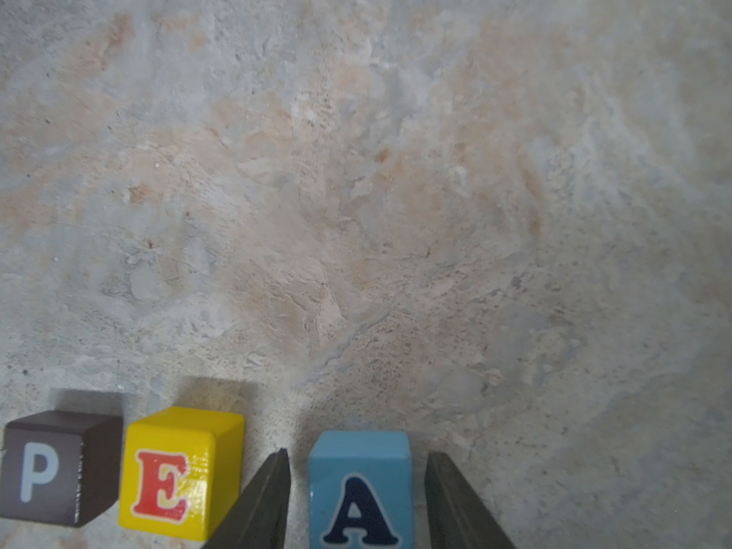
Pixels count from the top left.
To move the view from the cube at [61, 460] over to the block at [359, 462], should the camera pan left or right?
Right.
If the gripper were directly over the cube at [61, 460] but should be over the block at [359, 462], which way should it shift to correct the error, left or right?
Right.
